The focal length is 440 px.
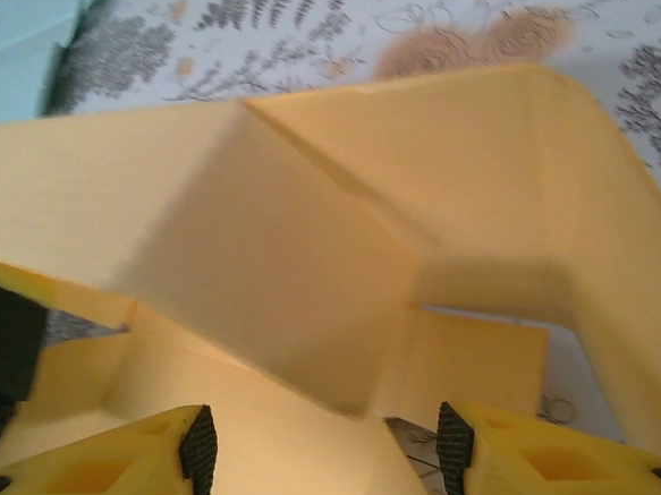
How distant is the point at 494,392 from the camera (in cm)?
14.0

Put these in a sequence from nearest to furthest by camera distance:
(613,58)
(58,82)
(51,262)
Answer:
(51,262) < (613,58) < (58,82)

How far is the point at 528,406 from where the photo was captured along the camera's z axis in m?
0.135

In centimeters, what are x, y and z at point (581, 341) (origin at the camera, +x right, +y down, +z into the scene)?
(7.8, 2.9, 13.8)

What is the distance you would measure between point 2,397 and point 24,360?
14 millimetres

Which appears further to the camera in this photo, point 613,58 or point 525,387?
point 613,58

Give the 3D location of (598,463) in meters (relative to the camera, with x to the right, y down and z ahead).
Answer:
(0.040, 0.032, 0.066)

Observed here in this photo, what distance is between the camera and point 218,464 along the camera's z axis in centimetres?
17.1

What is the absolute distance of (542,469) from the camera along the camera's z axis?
7.1 centimetres

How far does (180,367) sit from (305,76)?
0.155 m

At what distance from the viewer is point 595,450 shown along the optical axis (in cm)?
6.9

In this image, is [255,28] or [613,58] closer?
[613,58]

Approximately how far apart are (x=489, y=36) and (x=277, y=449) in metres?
0.189

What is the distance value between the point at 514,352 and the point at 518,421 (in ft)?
0.227

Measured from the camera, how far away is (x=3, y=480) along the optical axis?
0.060 m

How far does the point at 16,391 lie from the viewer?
0.153 m

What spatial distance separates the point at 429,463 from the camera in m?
0.143

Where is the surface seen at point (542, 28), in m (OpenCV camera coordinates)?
(0.086, -0.088, 0.180)

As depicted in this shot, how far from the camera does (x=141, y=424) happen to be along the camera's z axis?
0.257 feet

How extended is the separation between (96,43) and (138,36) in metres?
0.048

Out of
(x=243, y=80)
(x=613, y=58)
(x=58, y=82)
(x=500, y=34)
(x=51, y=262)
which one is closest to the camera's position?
(x=51, y=262)

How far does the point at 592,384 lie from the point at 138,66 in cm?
31.2

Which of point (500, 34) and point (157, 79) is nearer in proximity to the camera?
point (500, 34)
